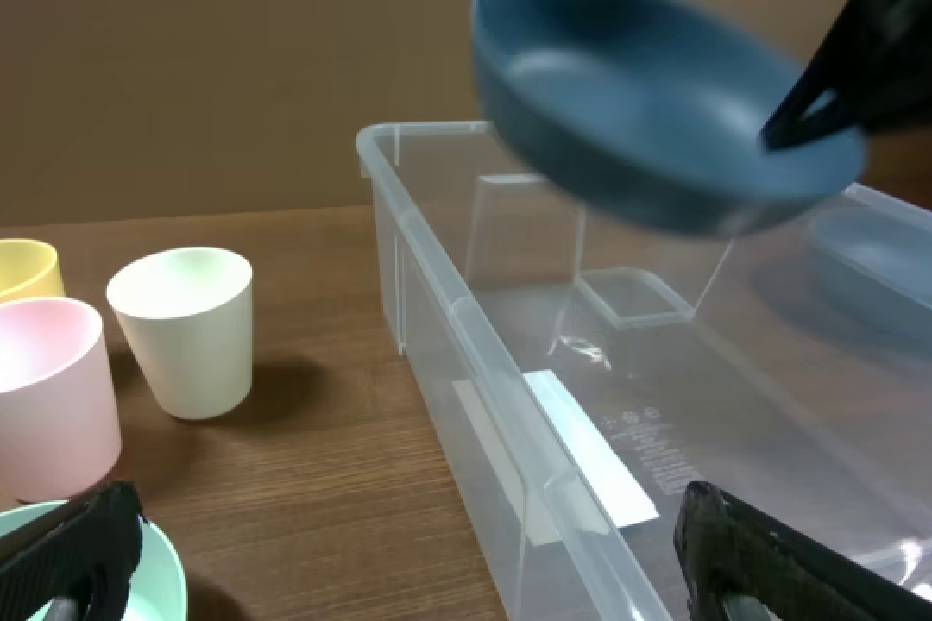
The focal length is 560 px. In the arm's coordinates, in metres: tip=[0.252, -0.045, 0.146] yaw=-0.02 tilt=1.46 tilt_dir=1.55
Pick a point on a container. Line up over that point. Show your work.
Container: pixel (642, 361)
Spot straight below the gripper: below the picture
Error right in the picture ≈ 0.167 m
Error up in the picture ≈ 0.251 m
Picture right, in the arm's axes = (cos(yaw), sin(yaw)) = (cos(-0.02), sin(-0.02)) = (1.000, -0.020)
Picture up, in the arm's axes = (-sin(yaw), cos(yaw)) = (0.020, 1.000)
Move = error right * picture right + error up * picture up = 0.167 * (1.000, -0.020) + 0.251 * (0.020, 1.000) = (0.172, 0.248) m
Goal = tip + move = (0.252, -0.045) + (0.172, 0.248) = (0.424, 0.203) m
Length of the move = sqrt(0.172^2 + 0.248^2) = 0.302 m
Lined up to begin with (within 0.02 m)? 0.302 >= 0.02, so no
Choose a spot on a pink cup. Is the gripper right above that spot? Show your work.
Pink cup: pixel (9, 371)
Spot straight below the gripper: below the picture
Error right in the picture ≈ -0.201 m
Error up in the picture ≈ 0.158 m
Picture right, in the arm's axes = (cos(yaw), sin(yaw)) = (cos(-0.02), sin(-0.02)) = (1.000, -0.020)
Picture up, in the arm's axes = (-sin(yaw), cos(yaw)) = (0.020, 1.000)
Move = error right * picture right + error up * picture up = -0.201 * (1.000, -0.020) + 0.158 * (0.020, 1.000) = (-0.198, 0.162) m
Goal = tip + move = (0.252, -0.045) + (-0.198, 0.162) = (0.054, 0.117) m
Length of the move = sqrt((-0.198)^2 + 0.162^2) = 0.256 m
Lined up (within 0.02 m)? 0.256 >= 0.02, so no
